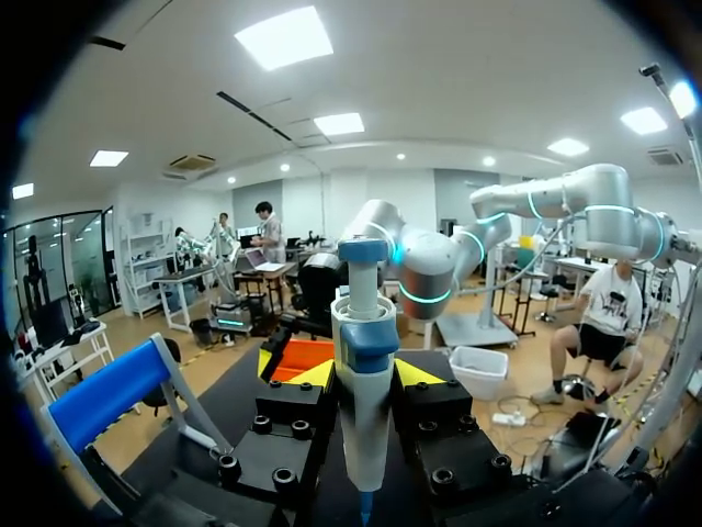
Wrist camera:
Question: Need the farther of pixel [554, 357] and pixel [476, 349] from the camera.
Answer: Pixel [476, 349].

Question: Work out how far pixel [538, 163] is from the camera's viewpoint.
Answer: 10.6 feet.

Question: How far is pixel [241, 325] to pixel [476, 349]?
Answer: 8.0 feet.

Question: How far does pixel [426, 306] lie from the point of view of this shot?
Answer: 1.4 feet.

